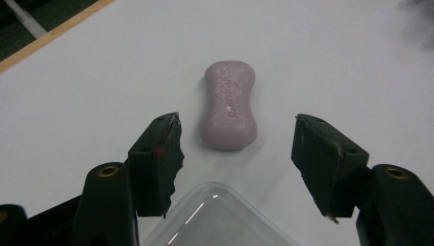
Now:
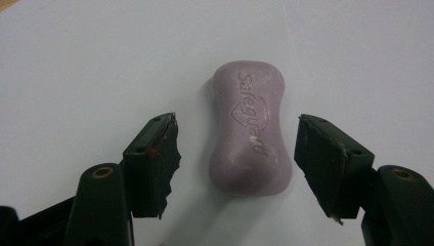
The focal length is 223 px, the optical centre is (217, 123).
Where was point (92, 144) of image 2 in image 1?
[121, 121]
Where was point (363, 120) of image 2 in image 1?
[316, 100]
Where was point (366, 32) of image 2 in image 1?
[323, 38]
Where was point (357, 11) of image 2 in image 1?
[316, 24]
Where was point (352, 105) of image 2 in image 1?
[308, 90]
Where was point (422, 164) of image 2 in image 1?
[358, 129]
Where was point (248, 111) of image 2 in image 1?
[226, 91]
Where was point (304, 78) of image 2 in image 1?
[273, 73]
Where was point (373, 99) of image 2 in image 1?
[324, 86]
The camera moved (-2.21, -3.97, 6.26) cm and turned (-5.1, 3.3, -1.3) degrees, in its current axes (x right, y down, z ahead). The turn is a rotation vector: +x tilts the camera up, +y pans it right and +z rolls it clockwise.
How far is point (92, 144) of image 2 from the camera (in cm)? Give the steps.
Match in image 1: (121, 121)
Lens distortion: small
Corrected for the turn = (121, 121) rotated by (5.1, -3.3, 1.3) degrees = (105, 98)
Shift in y = 98 - 144 = -46 px
Pixels from centre = 98 - 123 = -25 px
Depth = (focal length · move down - pixels from centre · move ahead) / shift = (223 · (-3.97) - (-25) · 6.26) / (-46) = (-885.31 - (-156.5)) / (-46) = -728.81 / (-46) = 15.8 cm
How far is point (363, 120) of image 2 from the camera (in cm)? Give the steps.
Match in image 1: (316, 100)
Lens distortion: small
Corrected for the turn = (316, 100) rotated by (5.1, -3.3, 1.3) degrees = (303, 83)
Shift in x = 303 - 363 = -60 px
Pixels from centre = 303 - 217 = 86 px
Depth = (focal length · move right - pixels from centre · move ahead) / shift = (223 · (-2.21) - 86 · 6.26) / (-60) = (-492.83 - 538.36) / (-60) = -1031.19 / (-60) = 17.2 cm
